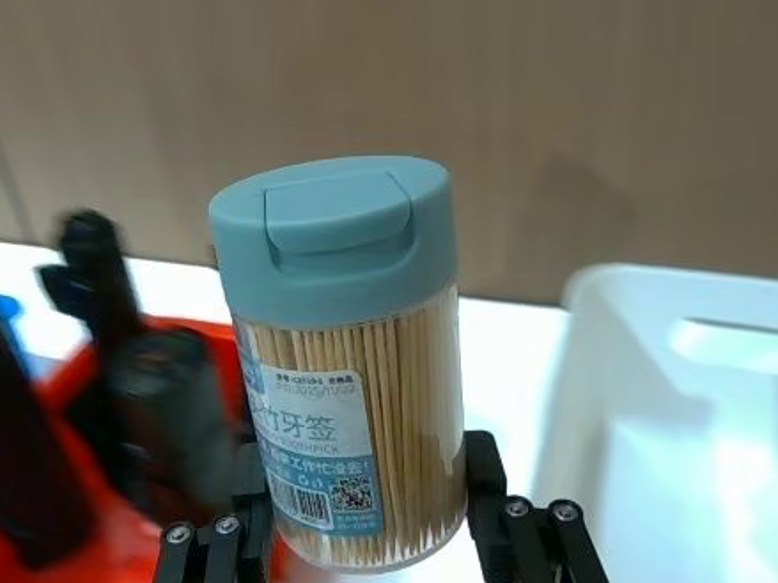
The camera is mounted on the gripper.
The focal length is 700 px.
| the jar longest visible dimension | 0.08 meters |
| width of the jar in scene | 0.04 meters |
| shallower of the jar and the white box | the jar |
